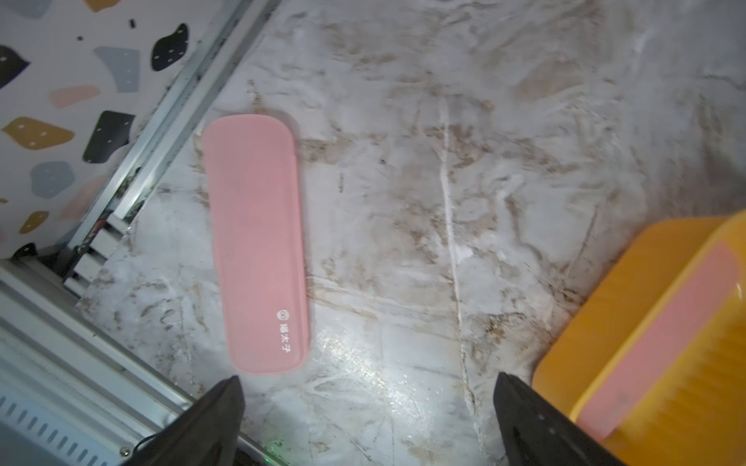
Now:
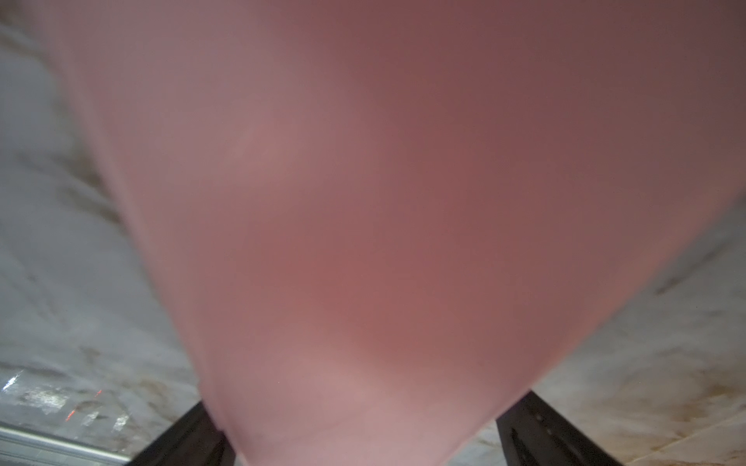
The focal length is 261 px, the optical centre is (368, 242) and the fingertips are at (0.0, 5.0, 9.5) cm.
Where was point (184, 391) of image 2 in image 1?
[208, 289]
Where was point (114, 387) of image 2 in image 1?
[182, 293]
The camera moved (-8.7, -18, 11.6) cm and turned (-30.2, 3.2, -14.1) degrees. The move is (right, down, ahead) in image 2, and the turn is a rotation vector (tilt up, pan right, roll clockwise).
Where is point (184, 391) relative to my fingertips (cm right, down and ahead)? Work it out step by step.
Same point in image 1: (208, 289)
Lens distortion: small
With the camera's turn undone = (208, 289) rotated by (30.2, -3.2, 14.1) degrees = (182, 98)
Disparity in y = 98 − 391 = -293 px
Pixels from centre = 98 − 242 = -144 px
Depth = (focal length × move down − pixels from centre × move ahead) ÷ disparity = (261 × (-18) − (-144) × 11.6) ÷ (-293) = (-4698 − (-1670.4)) ÷ (-293) = -3027.6 ÷ (-293) = 10.3 cm
Right of the camera ≈ -7.3 cm
Down from the camera ≈ 5.5 cm
From the fingertips = (right, down, depth) − fingertips = (-7.3, 5.5, 10.3) − (0.0, 5.0, 9.5) = (-7.3, 0.5, 0.8) cm
Between the fingers? no
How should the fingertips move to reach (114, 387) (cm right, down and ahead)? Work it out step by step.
Same point in image 1: (182, 293)
Lens distortion: small
With the camera's turn undone = (182, 293) rotated by (30.2, -3.2, 14.1) degrees = (151, 94)
Disparity in y = 94 − 387 = -293 px
Pixels from centre = 94 − 242 = -148 px
Depth = (focal length × move down − pixels from centre × move ahead) ÷ disparity = (261 × (-18) − (-148) × 11.6) ÷ (-293) = (-4698 − (-1716.8)) ÷ (-293) = -2981.2 ÷ (-293) = 10.2 cm
Right of the camera ≈ -10.0 cm
Down from the camera ≈ 5.3 cm
From the fingertips = (right, down, depth) − fingertips = (-10.0, 5.3, 10.2) − (0.0, 5.0, 9.5) = (-10.0, 0.3, 0.7) cm
Between the fingers? no
